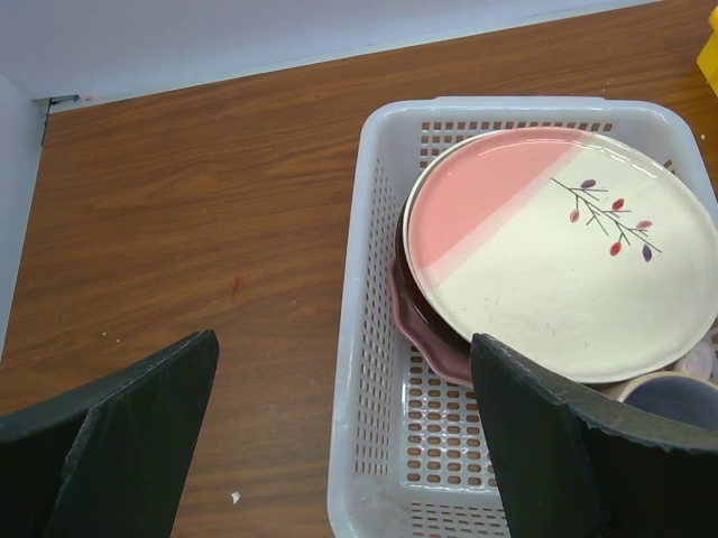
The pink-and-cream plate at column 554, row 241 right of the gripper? yes
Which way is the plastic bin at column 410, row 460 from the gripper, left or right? right
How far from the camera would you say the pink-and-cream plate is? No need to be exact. approximately 31 centimetres
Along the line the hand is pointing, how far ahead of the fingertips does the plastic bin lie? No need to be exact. approximately 4 centimetres
